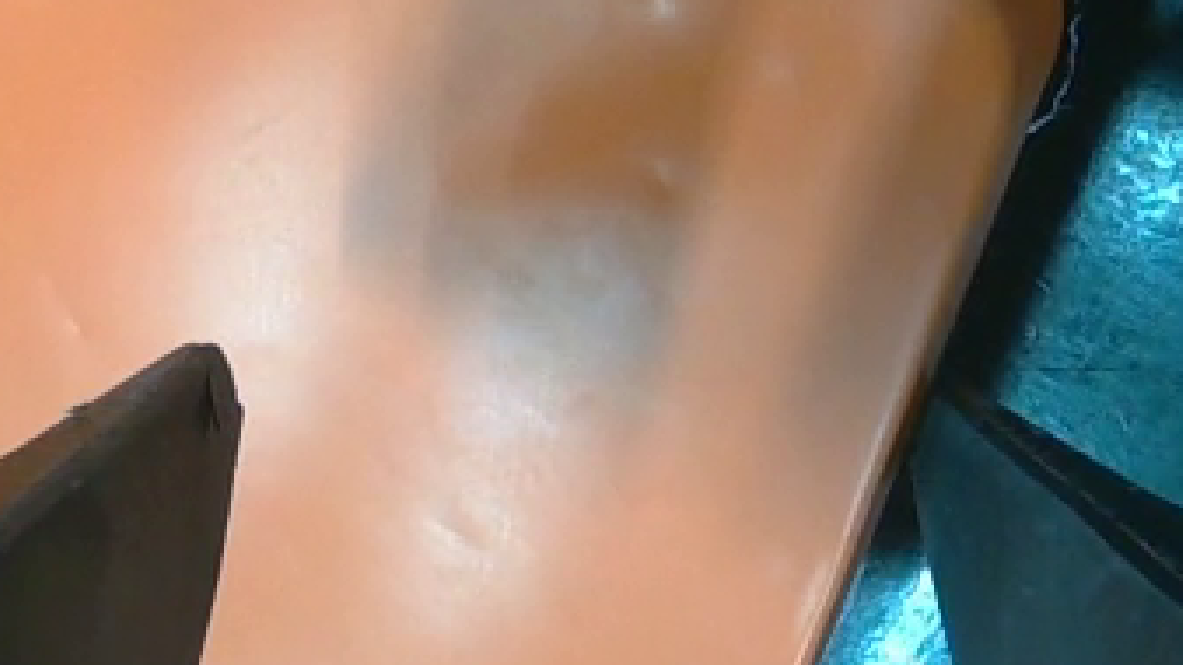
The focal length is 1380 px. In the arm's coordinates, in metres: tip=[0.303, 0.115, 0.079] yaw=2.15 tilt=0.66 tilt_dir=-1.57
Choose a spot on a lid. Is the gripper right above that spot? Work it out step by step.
Lid: pixel (253, 148)
Spot straight below the gripper: (592, 377)
Gap right in the image ~ -0.046 m
Gap up in the image ~ 0.018 m
Image right, in the arm's axes = (cos(yaw), sin(yaw)) = (cos(2.15), sin(2.15)) = (-0.547, 0.837)
Image up, in the arm's axes = (-sin(yaw), cos(yaw)) = (-0.837, -0.547)
Move = gap right * image right + gap up * image up = -0.046 * (-0.547, 0.837) + 0.018 * (-0.837, -0.547) = (0.010, -0.048) m
Target = tip + move = (0.303, 0.115) + (0.010, -0.048) = (0.313, 0.067) m
Length of the move = sqrt(0.010**2 + (-0.048)**2) = 0.049 m
Lined up (within 0.02 m)? 0.049 >= 0.02, so no
